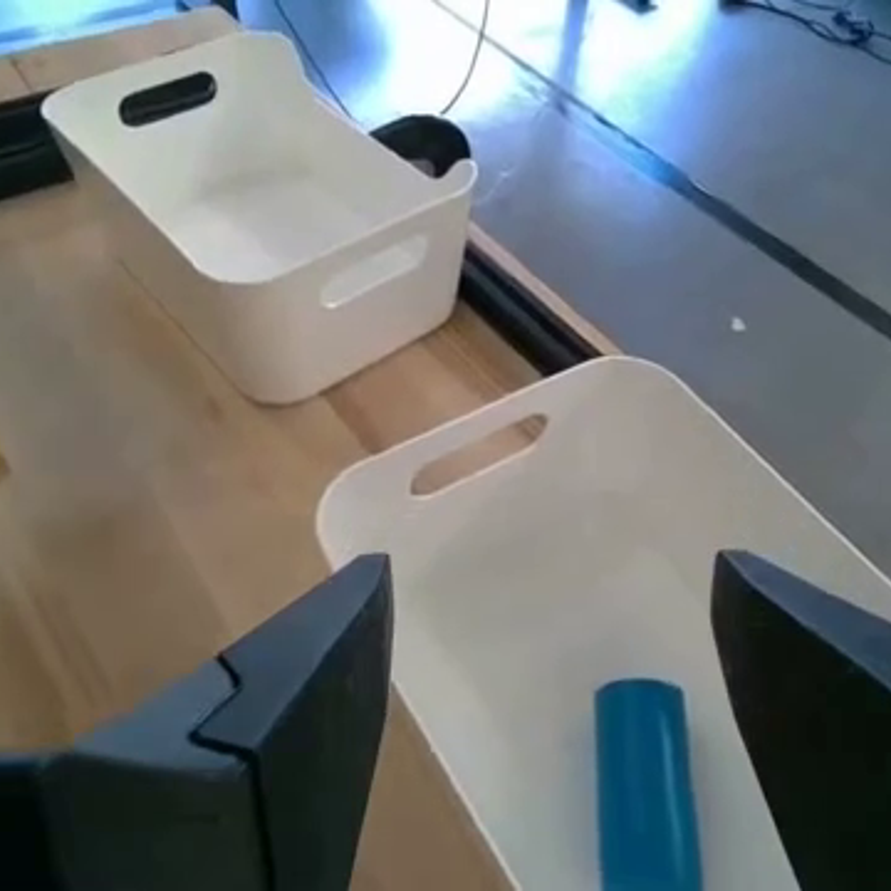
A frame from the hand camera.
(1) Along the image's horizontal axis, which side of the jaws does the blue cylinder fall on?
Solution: Right
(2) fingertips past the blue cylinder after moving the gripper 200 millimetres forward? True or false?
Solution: True
